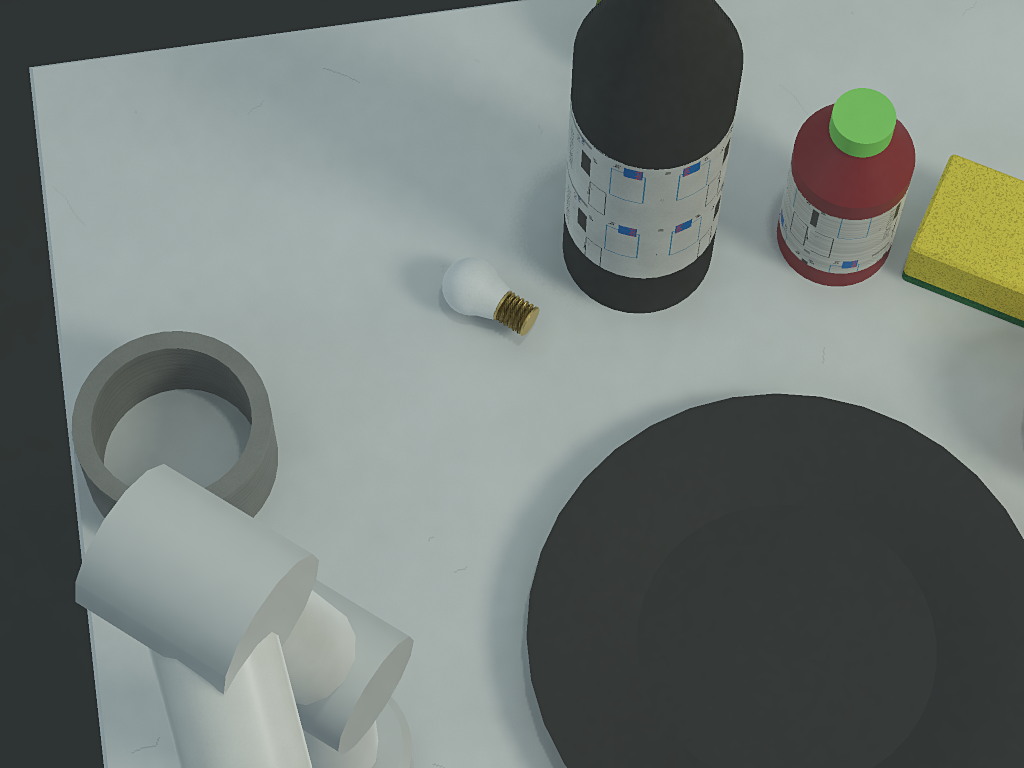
[INFO] Distance (the bulb seen at 486,295, the plate seen at 781,599) (m): 0.21
[INFO] the bottle seen at 845,189 distance to camera (m): 1.30
[INFO] more distant: point 69,507 or the plate seen at 781,599: point 69,507
[INFO] point 542,698 / the bottle seen at 845,189 distance (m): 0.28
[INFO] the bulb seen at 486,295 camera distance (m): 1.35
[INFO] depth to point 6,321 (m): 2.32
[INFO] measured depth of point 848,39 (m): 1.44
